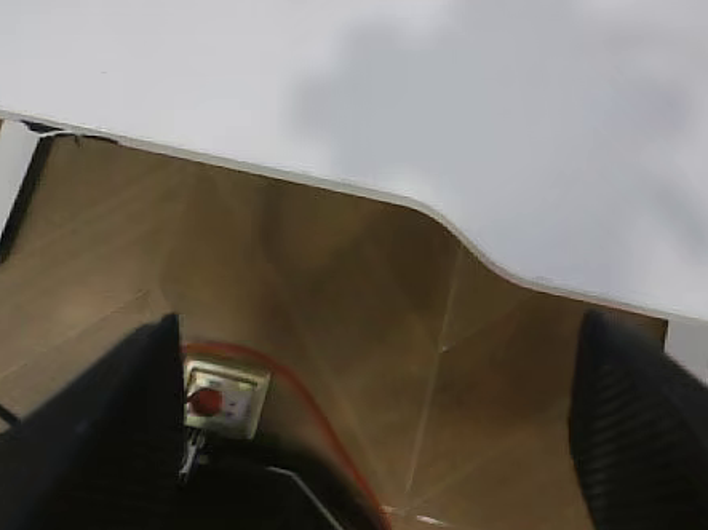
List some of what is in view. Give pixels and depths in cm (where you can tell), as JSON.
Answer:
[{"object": "orange cable", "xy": [349, 462]}, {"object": "red button", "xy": [216, 396], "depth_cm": 115.1}]

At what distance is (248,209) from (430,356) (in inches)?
14.40

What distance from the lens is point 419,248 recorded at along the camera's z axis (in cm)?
120.4

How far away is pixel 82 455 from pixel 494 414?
3.612ft

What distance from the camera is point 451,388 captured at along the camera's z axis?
1159mm

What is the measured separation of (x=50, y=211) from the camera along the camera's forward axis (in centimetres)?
128.6

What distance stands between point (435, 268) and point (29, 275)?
0.636 metres

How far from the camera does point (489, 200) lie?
342 millimetres

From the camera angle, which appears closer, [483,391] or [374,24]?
[374,24]

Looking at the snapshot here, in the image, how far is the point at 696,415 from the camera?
3.50 inches

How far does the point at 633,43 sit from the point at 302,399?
2.970ft

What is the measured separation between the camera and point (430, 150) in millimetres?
349

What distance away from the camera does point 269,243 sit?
4.032 ft

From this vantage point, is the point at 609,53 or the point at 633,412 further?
the point at 609,53

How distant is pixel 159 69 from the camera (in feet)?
1.215

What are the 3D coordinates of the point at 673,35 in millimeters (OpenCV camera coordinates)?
(144, -103, 345)

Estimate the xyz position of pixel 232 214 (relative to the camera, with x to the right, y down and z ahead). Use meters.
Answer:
(-0.192, -0.080, 1.244)

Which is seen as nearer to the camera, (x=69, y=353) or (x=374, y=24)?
(x=374, y=24)
